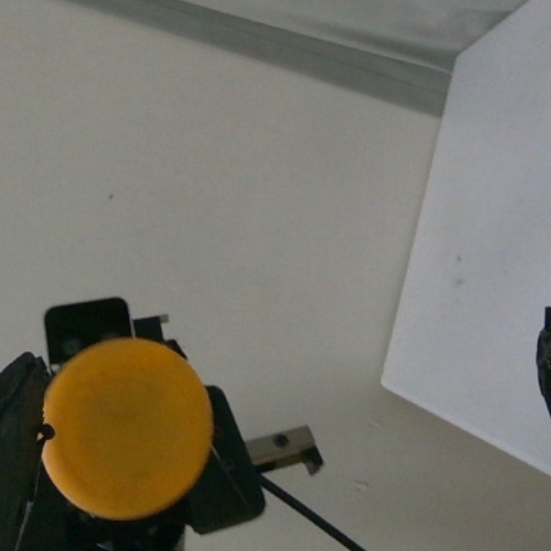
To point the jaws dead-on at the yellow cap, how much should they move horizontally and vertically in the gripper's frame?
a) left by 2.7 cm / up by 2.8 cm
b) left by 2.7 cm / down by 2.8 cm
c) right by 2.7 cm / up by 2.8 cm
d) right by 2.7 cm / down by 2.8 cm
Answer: b
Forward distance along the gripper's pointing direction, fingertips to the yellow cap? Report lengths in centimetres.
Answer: 1.5 cm
